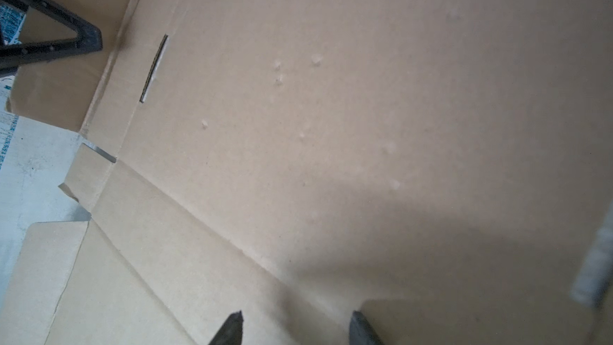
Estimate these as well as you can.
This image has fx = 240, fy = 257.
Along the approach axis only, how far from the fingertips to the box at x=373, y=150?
Roughly 3.6 cm
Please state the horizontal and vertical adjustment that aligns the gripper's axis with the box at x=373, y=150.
3.4 cm right, 5.7 cm up
